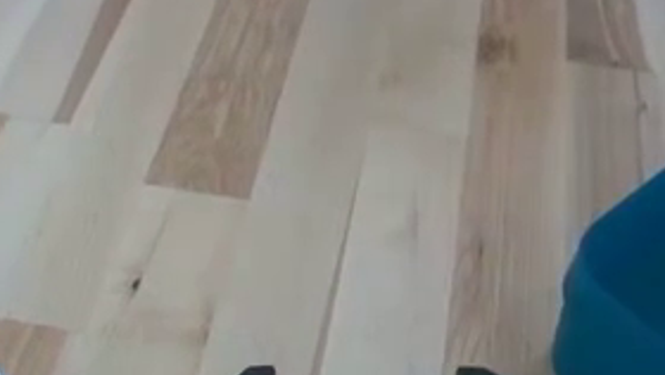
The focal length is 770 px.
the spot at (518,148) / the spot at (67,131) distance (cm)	20.3
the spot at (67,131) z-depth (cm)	34.7
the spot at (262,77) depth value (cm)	37.5
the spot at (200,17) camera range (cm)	39.9
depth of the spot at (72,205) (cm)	32.1
